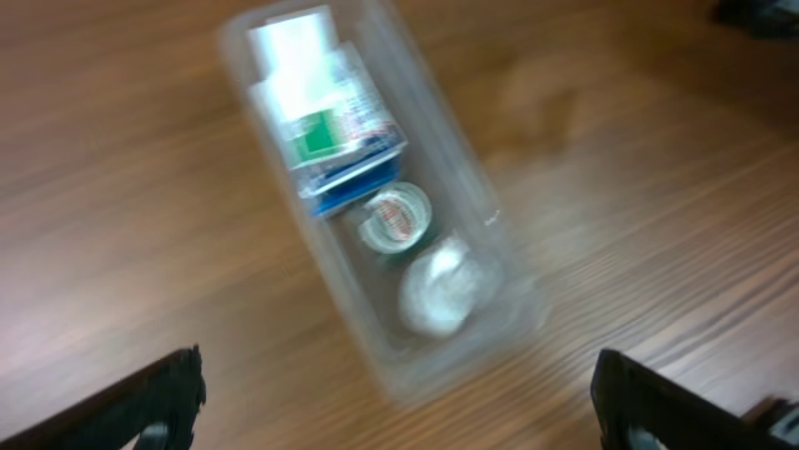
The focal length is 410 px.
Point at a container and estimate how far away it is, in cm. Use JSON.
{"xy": [420, 361], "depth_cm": 37.3}
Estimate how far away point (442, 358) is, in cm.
37.6
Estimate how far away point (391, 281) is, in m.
0.385
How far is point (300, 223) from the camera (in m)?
0.385
